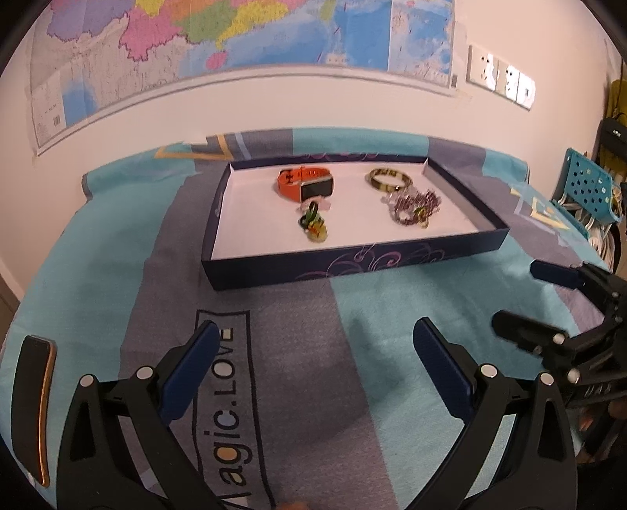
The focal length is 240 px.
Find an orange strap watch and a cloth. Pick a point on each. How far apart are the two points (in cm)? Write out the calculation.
Orange strap watch: at (303, 183), depth ≈ 24.6 cm
Cloth: at (343, 420), depth ≈ 11.0 cm
Offset across the image ≈ 16.9 cm
Depth offset = 24.6 - 11.0 = 13.6 cm
Total distance = √(offset across the image² + depth offset²) = √(16.9² + 13.6²) = 21.7 cm
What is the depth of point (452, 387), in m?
0.06
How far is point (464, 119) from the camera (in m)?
0.37
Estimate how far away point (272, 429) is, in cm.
10.5
